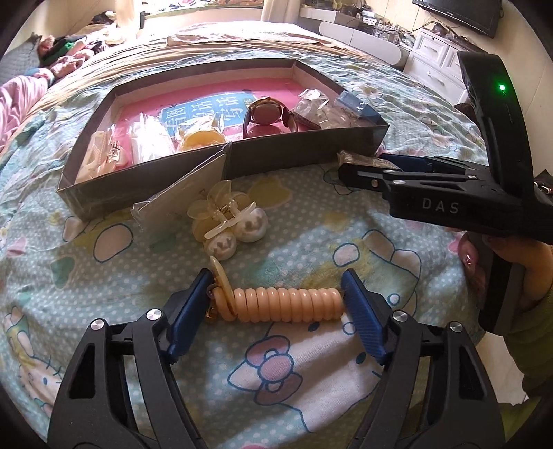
**Find the depth of the spot at pixel [295, 342].**
95mm.

**What distance is the spot at pixel [207, 249] from the camera at?**
115mm.

**Camera distance of the spot at pixel [137, 305]?**
94mm.

**Less than 200mm from the camera: is that where the spot at pixel [404, 284] is? (Y/N)**
Y.

**Distance of the spot at pixel [271, 220] from camera < 84mm? (Y/N)**
N.

**What is the direct line distance between the spot at pixel [137, 305] and the spot at pixel [211, 204]?**
74mm.

